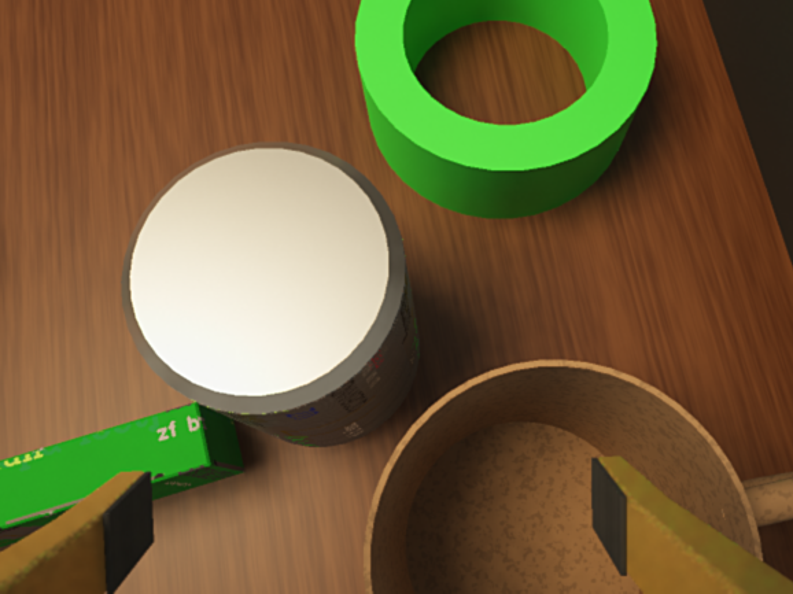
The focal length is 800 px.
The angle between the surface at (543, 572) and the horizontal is 0 degrees.
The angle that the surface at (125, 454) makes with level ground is 0 degrees.
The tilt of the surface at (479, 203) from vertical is 0 degrees.
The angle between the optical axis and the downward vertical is 16 degrees.
